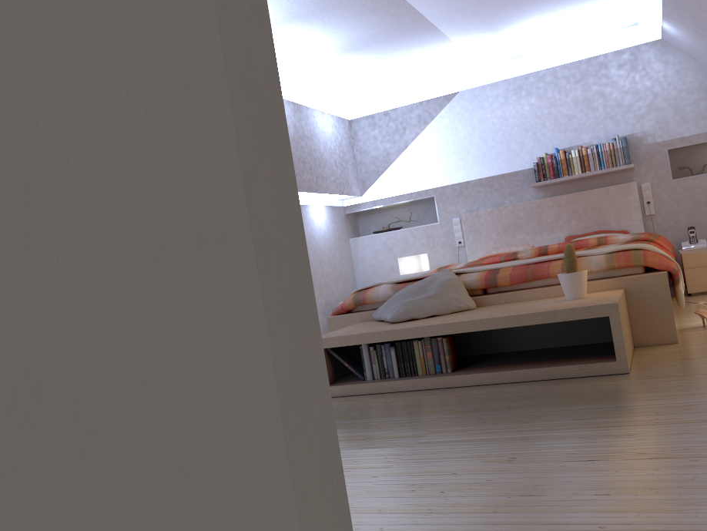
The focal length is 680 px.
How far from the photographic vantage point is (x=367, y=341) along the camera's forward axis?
3362mm

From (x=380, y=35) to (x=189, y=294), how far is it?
4.38 meters

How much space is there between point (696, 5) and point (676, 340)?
256cm

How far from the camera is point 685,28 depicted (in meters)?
5.26

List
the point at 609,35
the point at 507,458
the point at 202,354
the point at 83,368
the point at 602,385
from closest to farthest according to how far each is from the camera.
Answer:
the point at 202,354 → the point at 83,368 → the point at 507,458 → the point at 602,385 → the point at 609,35

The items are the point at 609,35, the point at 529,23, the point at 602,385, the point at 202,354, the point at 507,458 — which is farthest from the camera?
the point at 609,35

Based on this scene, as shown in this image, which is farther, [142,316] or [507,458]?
[507,458]

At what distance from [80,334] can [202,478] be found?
16.5 inches

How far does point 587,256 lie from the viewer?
3.75 m

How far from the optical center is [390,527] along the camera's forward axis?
1643mm

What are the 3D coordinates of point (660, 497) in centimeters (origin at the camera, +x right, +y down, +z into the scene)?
(70, 53, 155)

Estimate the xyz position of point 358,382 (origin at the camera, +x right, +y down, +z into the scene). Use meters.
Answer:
(0.03, 0.59, 3.44)

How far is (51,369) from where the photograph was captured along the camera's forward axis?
154cm

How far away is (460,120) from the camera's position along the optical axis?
269 inches

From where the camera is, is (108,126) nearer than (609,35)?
Yes

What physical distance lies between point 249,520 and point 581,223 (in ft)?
18.2

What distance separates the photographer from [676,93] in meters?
6.01

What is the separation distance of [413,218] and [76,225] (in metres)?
6.06

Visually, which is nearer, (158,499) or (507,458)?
(158,499)

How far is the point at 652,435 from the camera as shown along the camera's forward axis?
2009 millimetres

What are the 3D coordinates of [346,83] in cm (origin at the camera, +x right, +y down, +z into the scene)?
(-7, -174, 651)

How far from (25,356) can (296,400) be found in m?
0.67

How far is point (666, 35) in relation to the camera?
5.83m
